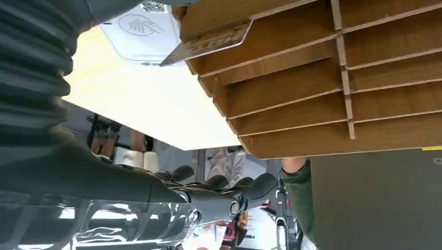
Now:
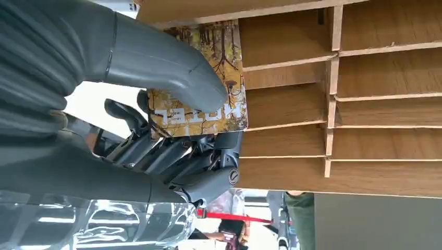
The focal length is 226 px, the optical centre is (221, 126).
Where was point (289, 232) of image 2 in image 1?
[286, 213]
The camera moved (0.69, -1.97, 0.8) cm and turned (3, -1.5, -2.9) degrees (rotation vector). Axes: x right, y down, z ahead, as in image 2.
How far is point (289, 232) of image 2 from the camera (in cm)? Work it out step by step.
Same point in image 1: (286, 213)
Lens distortion: small
Without the rotation = (286, 213) rotated by (-3, 1.5, 2.9) degrees = (289, 231)
Disparity in y = 231 − 232 = -1 px, too small to triangulate
Estimated depth ≈ 207.0 cm
